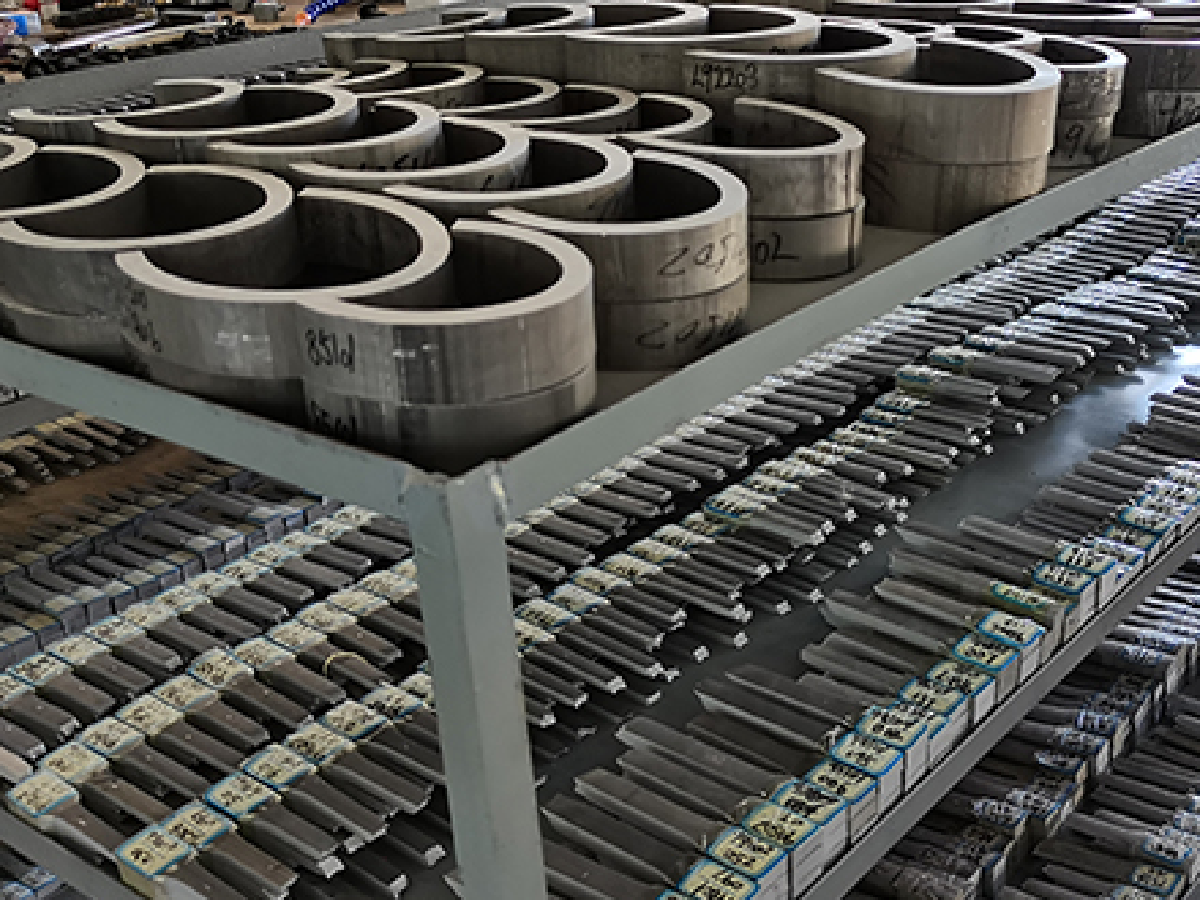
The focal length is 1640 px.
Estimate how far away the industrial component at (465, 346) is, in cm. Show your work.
Endpoints: (297, 346), (596, 346)
True span ≈ 15.1 cm
Span in the image = 596 − 297 = 299 px
Depth = focal length × true span ÷ span in the image = 1640 × 15.1 ÷ 299 = 82.8 cm
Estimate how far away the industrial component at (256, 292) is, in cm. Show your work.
Endpoints: (128, 351), (450, 236)
True span ≈ 18.8 cm
Span in the image = √((450 − 128)² + (351 − 236)²) = 342 px
Depth = focal length × true span ÷ span in the image = 1640 × 18.8 ÷ 342 = 90.2 cm
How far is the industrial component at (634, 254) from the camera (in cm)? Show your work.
Endpoints: (489, 215), (749, 215)
True span ≈ 15.3 cm
Span in the image = 749 − 489 = 260 px
Depth = focal length × true span ÷ span in the image = 1640 × 15.3 ÷ 260 = 96.5 cm
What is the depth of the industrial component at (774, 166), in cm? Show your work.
Endpoints: (625, 138), (864, 138)
True span ≈ 16.4 cm
Span in the image = 864 − 625 = 239 px
Depth = focal length × true span ÷ span in the image = 1640 × 16.4 ÷ 239 = 112.5 cm
